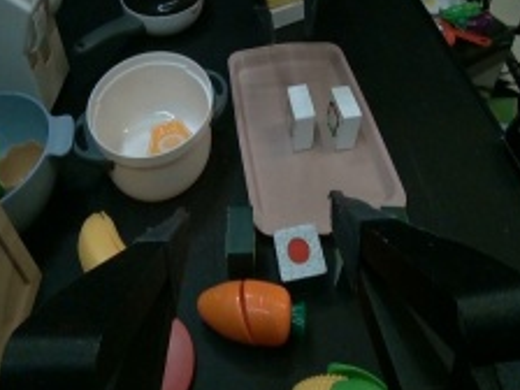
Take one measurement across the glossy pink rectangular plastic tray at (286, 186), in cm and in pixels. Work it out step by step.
Real size ≈ 14.1 cm
Edge pixels: (243, 149), (375, 125)
Size in pixels = √((375 - 243)² + (149 - 125)²) = 134 px
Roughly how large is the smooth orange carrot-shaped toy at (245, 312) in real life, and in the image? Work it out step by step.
Real size ≈ 7.5 cm
Edge pixels: (200, 312), (302, 312)
Size in pixels = 302 - 200 = 102 px
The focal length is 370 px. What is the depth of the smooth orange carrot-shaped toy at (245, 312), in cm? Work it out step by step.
Distance = focal length × real size / size in pixels = 370 × 7.5 / 102 = 27.2 cm
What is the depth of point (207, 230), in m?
0.325
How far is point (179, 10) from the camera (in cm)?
46.6
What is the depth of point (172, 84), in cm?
38.0
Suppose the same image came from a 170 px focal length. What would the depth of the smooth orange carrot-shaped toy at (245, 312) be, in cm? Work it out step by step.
Distance = focal length × real size / size in pixels = 170 × 7.5 / 102 = 12.5 cm
